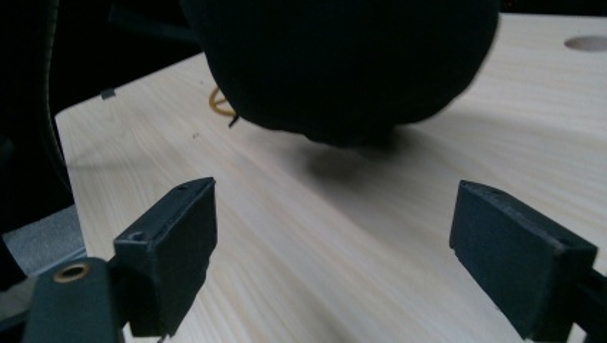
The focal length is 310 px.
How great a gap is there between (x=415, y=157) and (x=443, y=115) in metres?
0.065

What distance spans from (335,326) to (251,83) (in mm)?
138

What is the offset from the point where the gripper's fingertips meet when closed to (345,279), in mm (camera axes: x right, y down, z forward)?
(16, 57, 69)

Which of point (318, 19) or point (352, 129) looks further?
point (352, 129)

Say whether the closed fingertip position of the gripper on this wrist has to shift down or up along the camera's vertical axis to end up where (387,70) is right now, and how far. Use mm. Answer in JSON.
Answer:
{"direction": "up", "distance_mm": 56}

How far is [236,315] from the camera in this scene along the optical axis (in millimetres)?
179

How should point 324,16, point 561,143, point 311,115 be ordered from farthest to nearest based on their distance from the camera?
point 561,143, point 311,115, point 324,16

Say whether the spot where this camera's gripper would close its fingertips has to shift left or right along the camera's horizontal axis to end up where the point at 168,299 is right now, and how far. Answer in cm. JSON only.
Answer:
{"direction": "left", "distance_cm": 3.7}

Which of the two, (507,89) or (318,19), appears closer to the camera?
(318,19)

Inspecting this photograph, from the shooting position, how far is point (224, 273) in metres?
0.202

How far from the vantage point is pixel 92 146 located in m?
0.392

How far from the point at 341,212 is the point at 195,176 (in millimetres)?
150

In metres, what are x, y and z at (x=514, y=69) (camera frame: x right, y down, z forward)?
(0.217, -0.105, 0.317)

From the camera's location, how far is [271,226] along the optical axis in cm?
22.5

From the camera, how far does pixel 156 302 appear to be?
6.3cm

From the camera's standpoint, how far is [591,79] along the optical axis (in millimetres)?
278

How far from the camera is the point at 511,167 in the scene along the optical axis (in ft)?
0.716

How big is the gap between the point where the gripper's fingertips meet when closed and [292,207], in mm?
125

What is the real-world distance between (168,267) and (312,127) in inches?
5.34

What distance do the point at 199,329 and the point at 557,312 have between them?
0.559 feet

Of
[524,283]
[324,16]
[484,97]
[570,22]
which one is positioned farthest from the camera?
[570,22]

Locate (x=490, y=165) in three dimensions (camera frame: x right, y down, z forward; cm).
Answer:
(13.6, -0.4, 22.4)

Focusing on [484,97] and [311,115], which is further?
[484,97]

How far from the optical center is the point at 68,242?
1212 millimetres

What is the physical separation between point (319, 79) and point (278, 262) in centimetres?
11.6

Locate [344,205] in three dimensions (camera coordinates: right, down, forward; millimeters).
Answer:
(30, 25, 225)

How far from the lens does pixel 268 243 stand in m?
0.214
